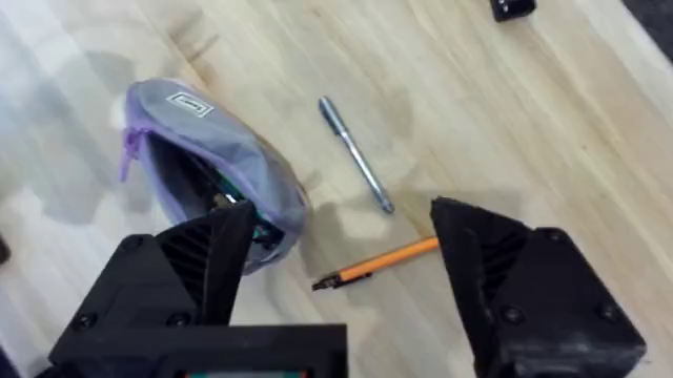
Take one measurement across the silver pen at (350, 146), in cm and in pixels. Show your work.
True size ≈ 14.4 cm
Endpoints: (320, 97), (390, 213)
Size in the image = √((390 - 320)² + (213 - 97)²) = 135 px
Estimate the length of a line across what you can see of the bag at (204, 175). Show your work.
True size ≈ 10.9 cm
Endpoints: (172, 221), (242, 124)
Size in the image = √((242 - 172)² + (221 - 124)²) = 120 px
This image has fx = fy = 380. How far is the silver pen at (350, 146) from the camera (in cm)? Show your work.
Depth = focal length × true size / size in the image = 380 × 14.4 / 135 = 40.5 cm
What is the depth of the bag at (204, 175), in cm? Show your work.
Depth = focal length × true size / size in the image = 380 × 10.9 / 120 = 34.5 cm
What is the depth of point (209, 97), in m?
0.426
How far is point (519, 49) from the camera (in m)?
0.407
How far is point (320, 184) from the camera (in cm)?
41.7
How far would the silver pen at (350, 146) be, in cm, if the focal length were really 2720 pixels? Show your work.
Depth = focal length × true size / size in the image = 2720 × 14.4 / 135 = 290.1 cm
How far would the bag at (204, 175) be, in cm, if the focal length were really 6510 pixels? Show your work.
Depth = focal length × true size / size in the image = 6510 × 10.9 / 120 = 591.3 cm
